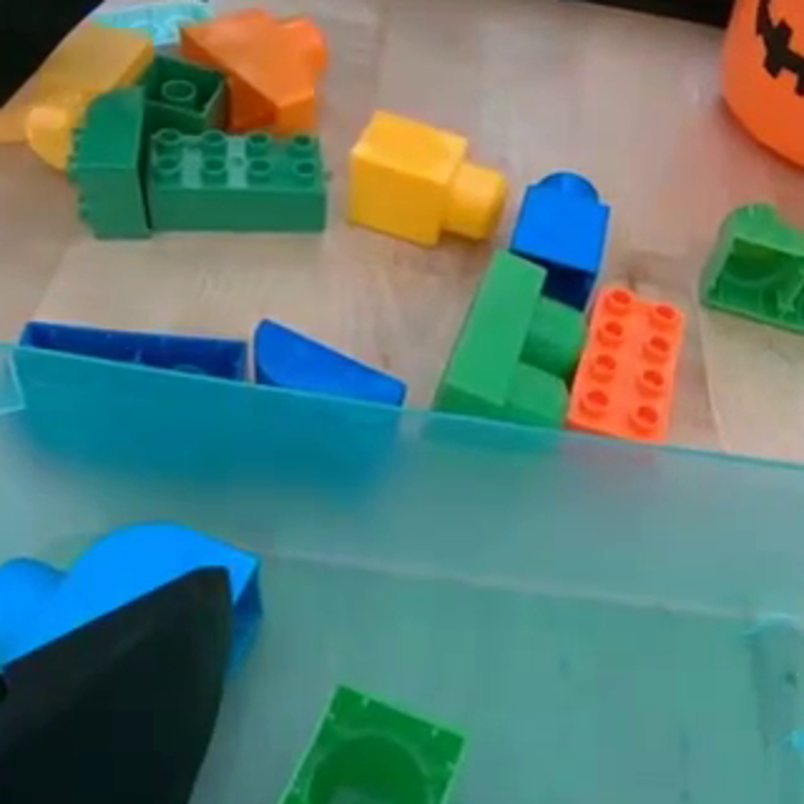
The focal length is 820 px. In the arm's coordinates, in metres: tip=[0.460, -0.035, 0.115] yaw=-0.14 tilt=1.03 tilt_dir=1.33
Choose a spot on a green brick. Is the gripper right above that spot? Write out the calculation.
Green brick: pixel (360, 792)
Going straight down, the gripper lands at: (429, 769)
Gap right in the picture ≈ -0.013 m
Gap up in the picture ≈ -0.001 m
Picture right, in the arm's axes = (cos(yaw), sin(yaw)) = (cos(-0.14), sin(-0.14)) = (0.990, -0.140)
Picture up, in the arm's axes = (-sin(yaw), cos(yaw)) = (0.140, 0.990)
Move = gap right × picture right + gap up × picture up = -0.013 × (0.990, -0.140) + (-0.001) × (0.140, 0.990) = (-0.013, 0.001) m
Goal = tip + move = (0.460, -0.035) + (-0.013, 0.001) = (0.447, -0.034) m
Distance to move = √((-0.013)² + 0.001²) = 0.013 m
Lined up (within 0.02 m)? 0.013 < 0.02, so yes
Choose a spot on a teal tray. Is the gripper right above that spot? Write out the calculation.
Teal tray: pixel (687, 531)
Going straight down, the gripper lands at: (429, 769)
Gap right in the picture ≈ 0.070 m
Gap up in the picture ≈ 0.067 m
Picture right, in the arm's axes = (cos(yaw), sin(yaw)) = (cos(-0.14), sin(-0.14)) = (0.990, -0.140)
Picture up, in the arm's axes = (-sin(yaw), cos(yaw)) = (0.140, 0.990)
Move = gap right × picture right + gap up × picture up = 0.070 × (0.990, -0.140) + 0.067 × (0.140, 0.990) = (0.079, 0.057) m
Goal = tip + move = (0.460, -0.035) + (0.079, 0.057) = (0.539, 0.022) m
Distance to move = √(0.079² + 0.057²) = 0.097 m
Lined up (within 0.02 m)? 0.097 ≥ 0.02, so no
